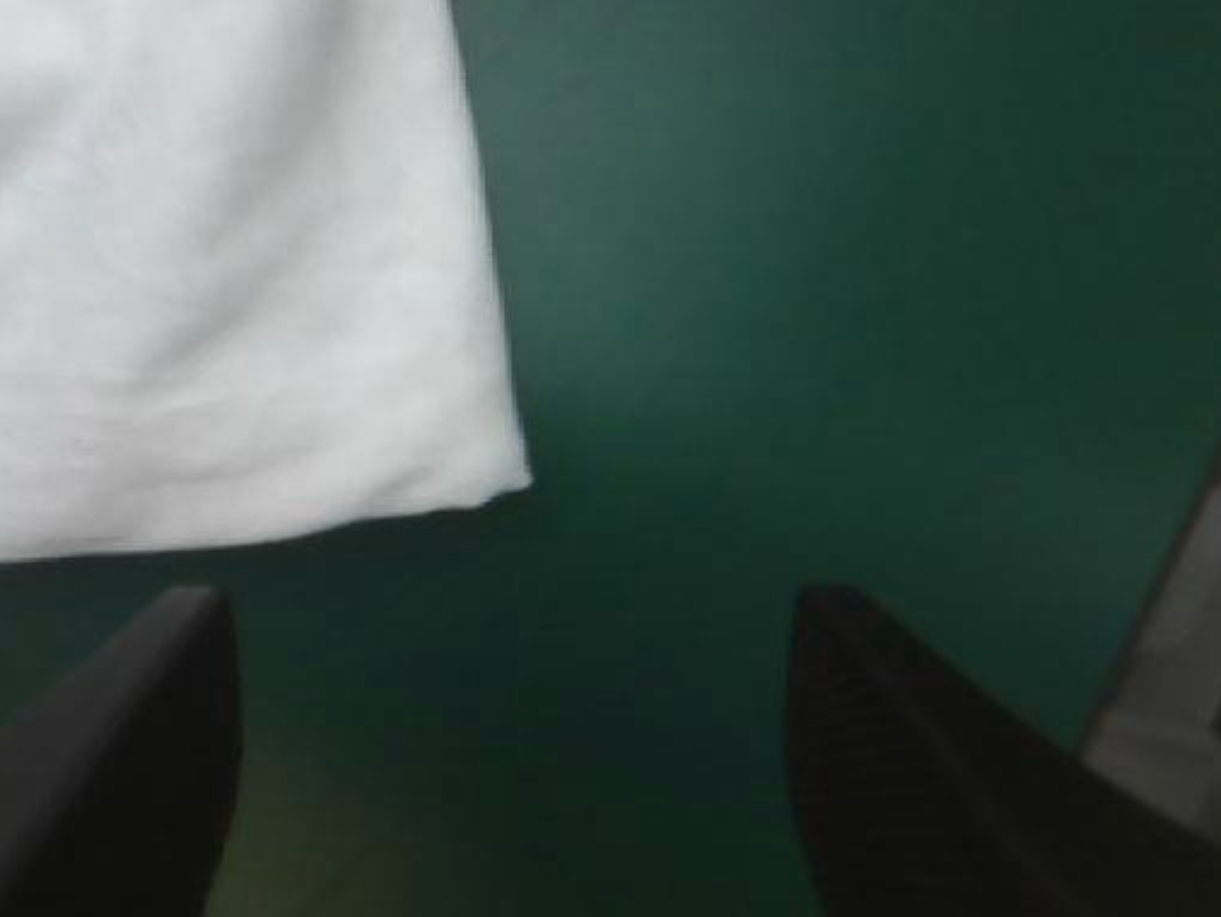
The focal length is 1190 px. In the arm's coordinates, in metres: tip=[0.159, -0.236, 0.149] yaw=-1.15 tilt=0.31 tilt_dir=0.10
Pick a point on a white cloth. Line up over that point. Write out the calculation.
White cloth: at (119, 259)
Where the gripper would land: (470, 518)
Error right in the image ≈ -0.053 m
Error up in the image ≈ 0.043 m
Image right, in the arm's axes = (cos(yaw), sin(yaw)) = (cos(-1.15), sin(-1.15)) = (0.408, -0.913)
Image up, in the arm's axes = (-sin(yaw), cos(yaw)) = (0.913, 0.408)
Move = error right · image right + error up · image up = -0.053 · (0.408, -0.913) + 0.043 · (0.913, 0.408) = (0.018, 0.066) m
Goal = tip + move = (0.159, -0.236) + (0.018, 0.066) = (0.177, -0.170) m
Distance to move = √(0.018² + 0.066²) = 0.068 m
Lined up before the move (within 0.02 m)? 0.068 ≥ 0.02, so no
